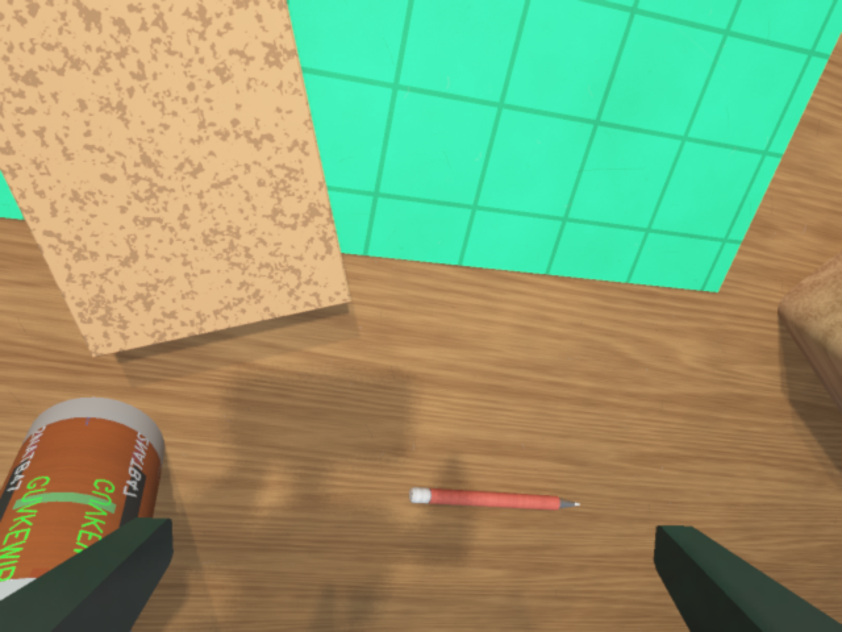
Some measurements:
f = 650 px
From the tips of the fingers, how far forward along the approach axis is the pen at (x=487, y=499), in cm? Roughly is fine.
26

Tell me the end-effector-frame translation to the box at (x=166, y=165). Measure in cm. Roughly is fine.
left 9, then up 7, then forward 13

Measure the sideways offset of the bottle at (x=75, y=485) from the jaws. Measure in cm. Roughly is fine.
left 14

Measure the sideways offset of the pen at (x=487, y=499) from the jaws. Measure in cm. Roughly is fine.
right 4

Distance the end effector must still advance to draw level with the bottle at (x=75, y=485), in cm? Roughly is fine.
15

